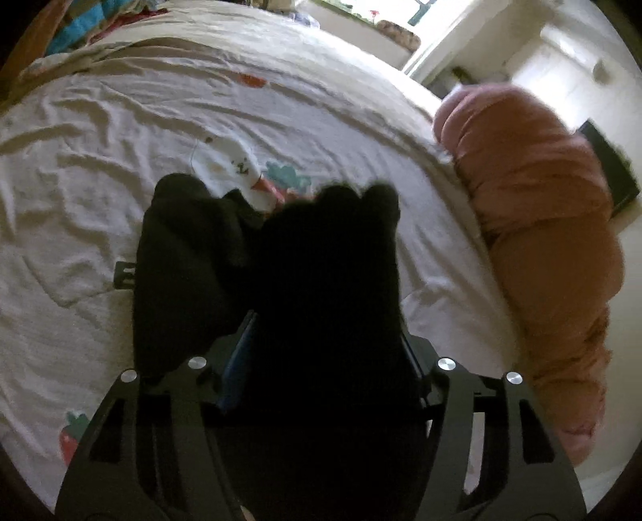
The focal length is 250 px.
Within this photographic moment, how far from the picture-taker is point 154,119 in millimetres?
207

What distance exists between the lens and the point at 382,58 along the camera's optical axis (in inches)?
77.15

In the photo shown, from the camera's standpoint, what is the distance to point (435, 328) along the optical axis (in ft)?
0.88

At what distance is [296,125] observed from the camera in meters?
0.32

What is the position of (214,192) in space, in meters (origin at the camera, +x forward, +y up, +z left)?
(0.210, 0.058, 0.099)

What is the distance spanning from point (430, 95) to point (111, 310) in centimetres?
184.8

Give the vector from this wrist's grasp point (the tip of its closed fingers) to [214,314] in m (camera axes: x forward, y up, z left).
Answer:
(0.005, -0.001, 0.063)

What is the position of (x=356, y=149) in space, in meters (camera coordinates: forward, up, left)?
(0.365, 0.169, -0.058)

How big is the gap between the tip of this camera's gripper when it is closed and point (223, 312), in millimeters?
59

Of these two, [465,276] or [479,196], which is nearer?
[465,276]

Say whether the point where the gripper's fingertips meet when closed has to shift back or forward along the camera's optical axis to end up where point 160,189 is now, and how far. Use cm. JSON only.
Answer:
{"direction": "forward", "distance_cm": 2.7}

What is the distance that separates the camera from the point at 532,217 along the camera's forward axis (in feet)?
1.01

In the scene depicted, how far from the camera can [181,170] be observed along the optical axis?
0.20 meters

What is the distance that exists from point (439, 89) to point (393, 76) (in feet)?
5.69

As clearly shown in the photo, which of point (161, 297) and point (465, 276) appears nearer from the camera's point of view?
point (161, 297)

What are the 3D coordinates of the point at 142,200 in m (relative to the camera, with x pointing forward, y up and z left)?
(0.169, 0.048, 0.154)

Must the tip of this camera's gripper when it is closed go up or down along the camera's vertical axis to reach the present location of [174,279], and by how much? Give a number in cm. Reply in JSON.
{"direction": "up", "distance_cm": 2.0}

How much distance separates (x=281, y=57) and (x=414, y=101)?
0.65m

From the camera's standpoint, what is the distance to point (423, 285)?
28.9cm

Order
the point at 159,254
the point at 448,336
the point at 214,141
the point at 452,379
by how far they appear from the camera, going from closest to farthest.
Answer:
1. the point at 452,379
2. the point at 159,254
3. the point at 214,141
4. the point at 448,336

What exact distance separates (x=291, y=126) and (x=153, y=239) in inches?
10.06

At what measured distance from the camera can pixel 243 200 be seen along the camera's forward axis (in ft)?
0.67

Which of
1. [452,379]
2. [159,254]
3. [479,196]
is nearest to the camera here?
[452,379]

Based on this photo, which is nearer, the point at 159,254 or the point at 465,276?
the point at 159,254

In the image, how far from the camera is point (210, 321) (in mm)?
133

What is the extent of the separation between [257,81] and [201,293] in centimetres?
36.8

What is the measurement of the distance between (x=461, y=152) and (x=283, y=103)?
0.38 m
